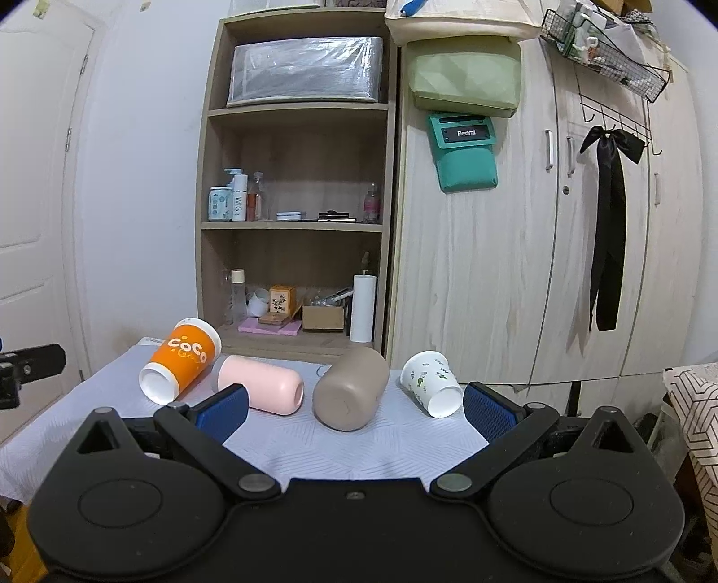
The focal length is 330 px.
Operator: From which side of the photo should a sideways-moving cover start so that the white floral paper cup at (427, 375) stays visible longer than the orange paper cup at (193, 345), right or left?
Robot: left
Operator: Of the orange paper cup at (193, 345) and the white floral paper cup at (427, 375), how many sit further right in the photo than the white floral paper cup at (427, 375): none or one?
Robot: none
